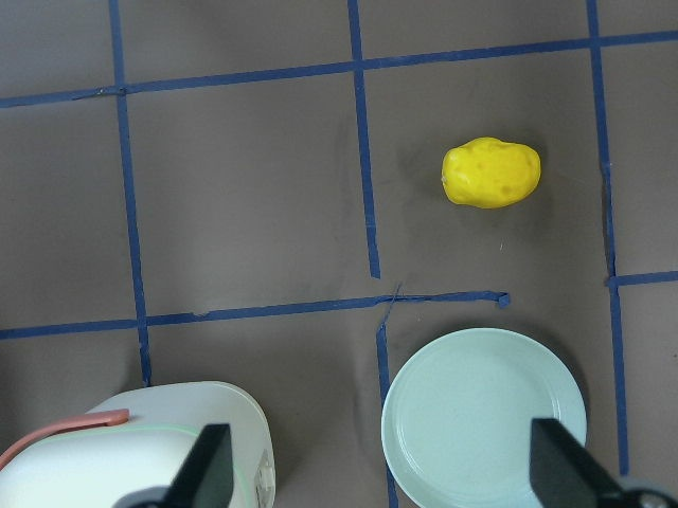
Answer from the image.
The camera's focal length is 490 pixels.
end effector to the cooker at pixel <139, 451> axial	16.3 centimetres
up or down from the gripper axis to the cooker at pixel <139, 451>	down
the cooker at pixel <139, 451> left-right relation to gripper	left
